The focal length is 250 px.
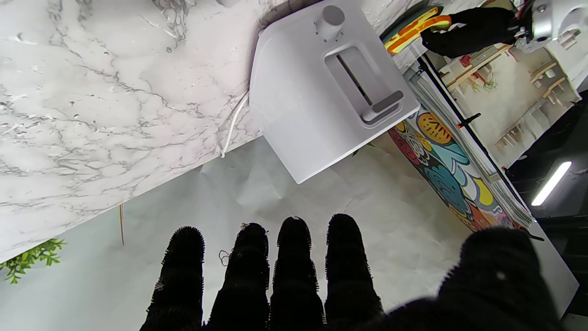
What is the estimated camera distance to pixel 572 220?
3263 mm

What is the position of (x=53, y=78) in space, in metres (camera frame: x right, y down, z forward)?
(-0.176, -0.067, 0.186)

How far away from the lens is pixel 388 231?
0.957 meters

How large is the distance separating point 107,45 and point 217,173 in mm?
772

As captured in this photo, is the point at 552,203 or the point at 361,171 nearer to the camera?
the point at 361,171

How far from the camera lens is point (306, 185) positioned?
3.345 ft

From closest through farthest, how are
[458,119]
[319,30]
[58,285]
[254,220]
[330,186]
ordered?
[319,30] < [58,285] < [254,220] < [330,186] < [458,119]

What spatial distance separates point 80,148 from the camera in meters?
0.281

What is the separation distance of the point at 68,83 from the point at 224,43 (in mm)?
142

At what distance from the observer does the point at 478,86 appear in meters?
2.589

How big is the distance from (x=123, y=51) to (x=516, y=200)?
1678 millimetres

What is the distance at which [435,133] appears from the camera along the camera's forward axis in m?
1.236

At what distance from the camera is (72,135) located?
25.4 centimetres

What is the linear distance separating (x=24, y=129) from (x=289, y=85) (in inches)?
9.49

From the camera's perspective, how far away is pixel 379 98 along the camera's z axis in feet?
0.863

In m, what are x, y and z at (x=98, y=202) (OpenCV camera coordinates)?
(-0.339, 0.061, 0.449)

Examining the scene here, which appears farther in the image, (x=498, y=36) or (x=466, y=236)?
(x=466, y=236)

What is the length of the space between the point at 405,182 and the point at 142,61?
109.7 cm

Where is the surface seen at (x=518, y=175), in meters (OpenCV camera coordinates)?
(3.959, 0.130, 4.242)

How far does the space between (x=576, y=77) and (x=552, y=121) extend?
3.470ft

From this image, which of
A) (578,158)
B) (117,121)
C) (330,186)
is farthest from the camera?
(578,158)

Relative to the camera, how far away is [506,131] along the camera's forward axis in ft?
8.418
